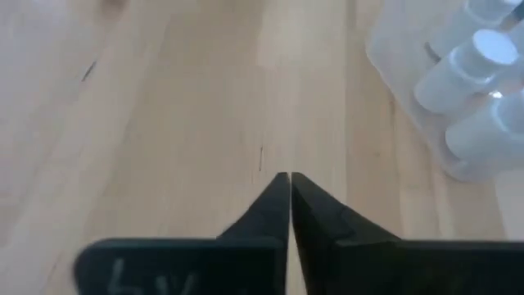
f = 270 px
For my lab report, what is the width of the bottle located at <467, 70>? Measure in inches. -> That'd be about 1.6 in.
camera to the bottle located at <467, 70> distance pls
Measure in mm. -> 219 mm from the camera.
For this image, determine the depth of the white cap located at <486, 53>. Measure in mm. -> 207 mm.
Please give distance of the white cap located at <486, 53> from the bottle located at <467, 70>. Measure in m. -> The distance is about 0.016 m.
